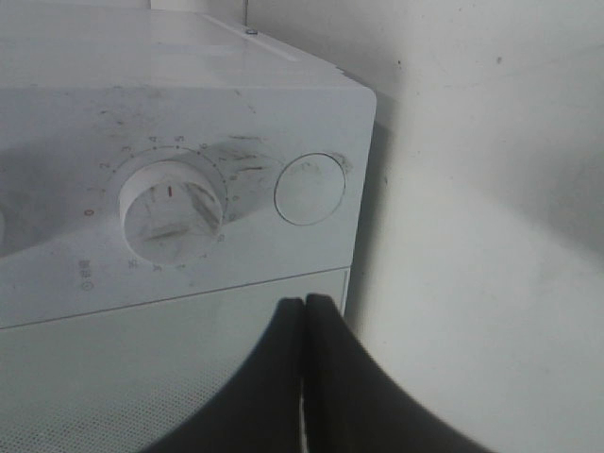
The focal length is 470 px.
Measured in 3D, the distance from the spot at 547,275 to the spot at 214,195 is 11.9 centimeters.
Looking through the camera, the spot at 3,63 is about 17.4 centimeters away.
Seen from the camera, the spot at 23,72 lies at a depth of 16.5 centimeters.
